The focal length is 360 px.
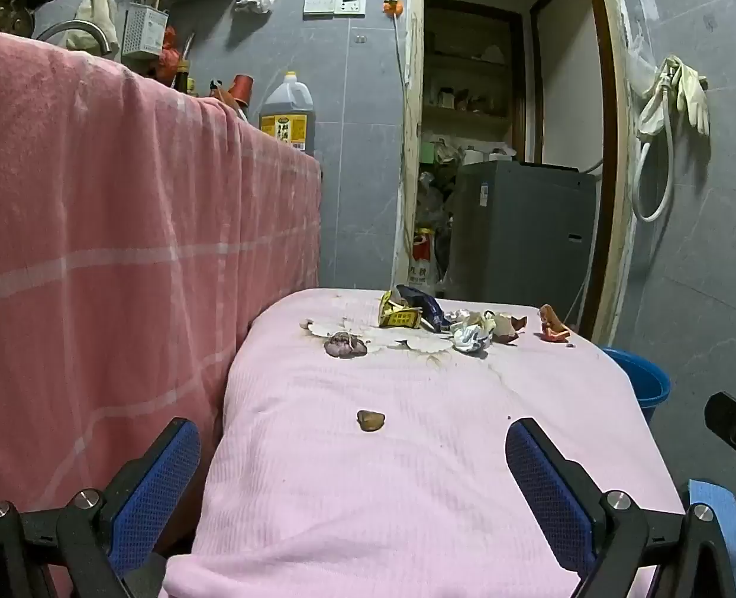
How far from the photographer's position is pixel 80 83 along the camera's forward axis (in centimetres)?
11.0

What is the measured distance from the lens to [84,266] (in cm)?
15.2

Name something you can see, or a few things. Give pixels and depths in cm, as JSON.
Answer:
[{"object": "pink-covered table", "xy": [407, 510], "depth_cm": 18.6}, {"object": "purplish scrap", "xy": [345, 345], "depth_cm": 35.6}, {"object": "yellow wrapper", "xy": [398, 313], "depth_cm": 47.0}, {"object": "salmon checked cloth", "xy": [52, 244], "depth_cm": 12.1}, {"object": "blue bucket", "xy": [641, 380], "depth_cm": 57.8}, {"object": "orange-red wrapper", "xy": [553, 325], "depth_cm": 44.3}]

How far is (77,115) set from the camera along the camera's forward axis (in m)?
0.116

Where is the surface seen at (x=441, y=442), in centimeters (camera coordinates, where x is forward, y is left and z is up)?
(24.6, -5.5, -10.4)

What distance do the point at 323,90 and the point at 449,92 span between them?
1.513 m

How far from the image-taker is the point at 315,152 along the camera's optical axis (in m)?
0.901

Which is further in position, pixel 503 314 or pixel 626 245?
pixel 626 245

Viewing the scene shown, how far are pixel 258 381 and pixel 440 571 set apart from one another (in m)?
0.226

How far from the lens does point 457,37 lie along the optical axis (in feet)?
6.148

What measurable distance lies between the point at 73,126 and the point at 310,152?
31.84 inches

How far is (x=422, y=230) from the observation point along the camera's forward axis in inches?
77.24

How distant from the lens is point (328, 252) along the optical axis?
3.201ft

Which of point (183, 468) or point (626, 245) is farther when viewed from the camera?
point (626, 245)

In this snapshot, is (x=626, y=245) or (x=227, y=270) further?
(x=626, y=245)

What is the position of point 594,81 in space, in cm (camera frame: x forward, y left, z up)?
(118.5, -103.5, 99.4)

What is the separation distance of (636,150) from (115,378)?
131.4cm

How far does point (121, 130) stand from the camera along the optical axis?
0.151 metres
